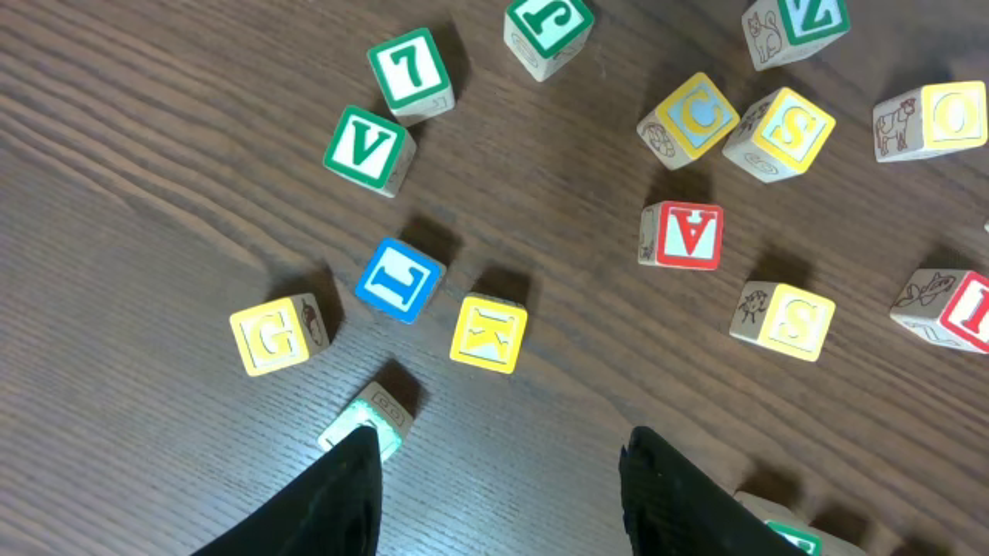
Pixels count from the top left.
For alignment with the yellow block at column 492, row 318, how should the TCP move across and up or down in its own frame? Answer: left 2 mm, then down 44 mm
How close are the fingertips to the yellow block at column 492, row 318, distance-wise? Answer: 132 mm
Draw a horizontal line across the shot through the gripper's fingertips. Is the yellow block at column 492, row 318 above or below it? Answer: above
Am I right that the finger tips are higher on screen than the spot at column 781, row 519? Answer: yes
